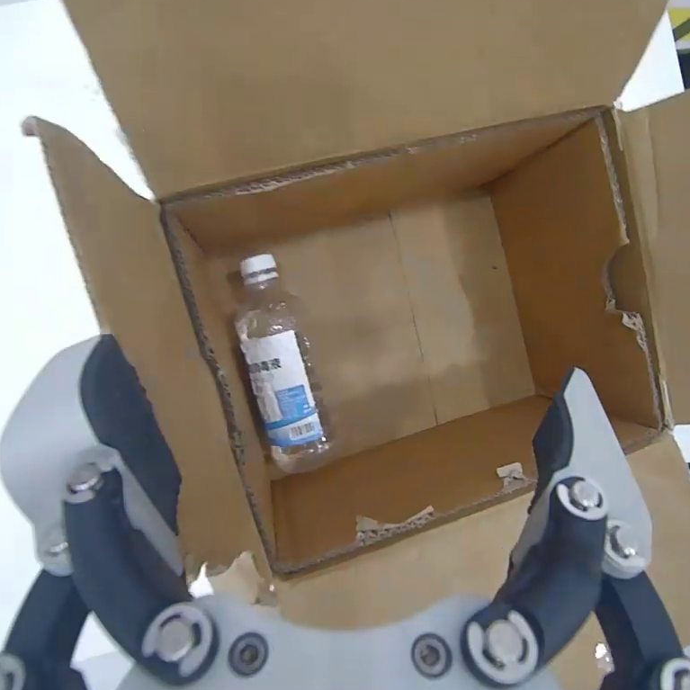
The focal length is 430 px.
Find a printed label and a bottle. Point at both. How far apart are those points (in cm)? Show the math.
Printed label: pixel (281, 385), depth ≈ 34.7 cm
Bottle: pixel (269, 322), depth ≈ 34.9 cm
Offset in the image plane ≈ 5.2 cm
Depth offset = 34.9 - 34.7 = 0.2 cm
Distance = √(offset in the image plane² + depth offset²) = √(5.2² + 0.2²) = 5.2 cm
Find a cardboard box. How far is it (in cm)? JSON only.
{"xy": [369, 81], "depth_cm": 22.1}
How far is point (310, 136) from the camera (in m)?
0.24
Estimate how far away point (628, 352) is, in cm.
32.0
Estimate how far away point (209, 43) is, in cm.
18.0
